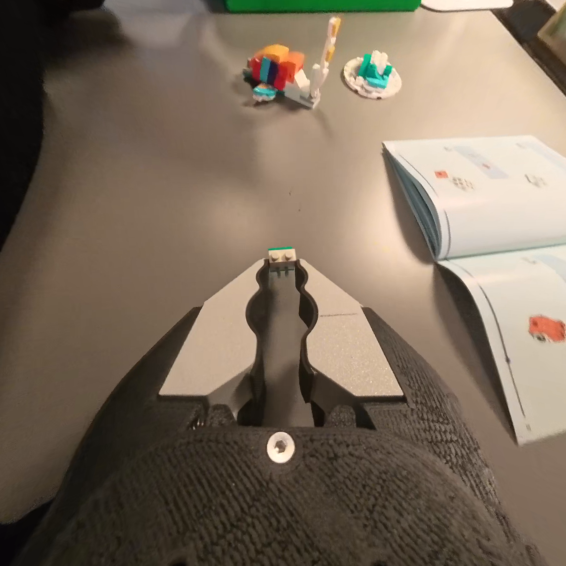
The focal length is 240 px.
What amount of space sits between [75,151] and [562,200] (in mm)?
400

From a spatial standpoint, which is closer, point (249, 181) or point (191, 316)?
point (191, 316)

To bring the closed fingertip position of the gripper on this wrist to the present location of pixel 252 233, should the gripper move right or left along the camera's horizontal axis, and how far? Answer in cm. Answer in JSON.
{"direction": "left", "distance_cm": 2.2}

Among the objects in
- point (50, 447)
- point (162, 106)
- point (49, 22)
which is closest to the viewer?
point (50, 447)

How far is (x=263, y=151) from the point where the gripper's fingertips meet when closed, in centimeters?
11.8

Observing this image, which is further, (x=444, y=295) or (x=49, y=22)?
(x=49, y=22)

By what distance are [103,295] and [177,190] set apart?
0.09 m

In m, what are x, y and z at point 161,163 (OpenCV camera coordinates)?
(-0.099, -0.097, 0.193)

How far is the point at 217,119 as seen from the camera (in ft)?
0.72

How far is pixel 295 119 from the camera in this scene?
228mm

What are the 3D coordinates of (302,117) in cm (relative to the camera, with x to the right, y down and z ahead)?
(1.9, -16.1, 23.0)

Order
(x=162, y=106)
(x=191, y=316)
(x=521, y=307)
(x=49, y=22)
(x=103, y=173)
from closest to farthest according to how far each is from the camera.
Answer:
(x=191, y=316)
(x=521, y=307)
(x=103, y=173)
(x=162, y=106)
(x=49, y=22)

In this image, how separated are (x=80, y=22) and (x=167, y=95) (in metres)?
0.15

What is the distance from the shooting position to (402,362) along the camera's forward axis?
0.239 feet

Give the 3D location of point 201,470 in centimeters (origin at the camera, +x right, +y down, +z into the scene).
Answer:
(-1.6, 3.7, 4.7)

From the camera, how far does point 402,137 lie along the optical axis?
233 millimetres

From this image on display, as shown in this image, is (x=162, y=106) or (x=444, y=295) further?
(x=162, y=106)

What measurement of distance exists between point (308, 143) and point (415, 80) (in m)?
0.17

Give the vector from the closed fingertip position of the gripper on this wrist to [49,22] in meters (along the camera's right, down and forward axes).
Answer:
(-0.235, -0.249, 0.086)

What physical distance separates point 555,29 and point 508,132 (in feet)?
0.73

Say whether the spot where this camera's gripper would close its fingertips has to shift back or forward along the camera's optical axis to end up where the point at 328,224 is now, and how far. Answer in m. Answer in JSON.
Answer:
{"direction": "forward", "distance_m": 0.034}

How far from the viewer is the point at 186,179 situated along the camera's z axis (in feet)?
0.62

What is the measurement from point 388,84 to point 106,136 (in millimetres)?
282

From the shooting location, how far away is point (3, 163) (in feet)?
0.51

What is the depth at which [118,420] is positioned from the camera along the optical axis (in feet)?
0.19

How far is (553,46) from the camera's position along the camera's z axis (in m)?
0.32

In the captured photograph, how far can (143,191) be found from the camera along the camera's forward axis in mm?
182
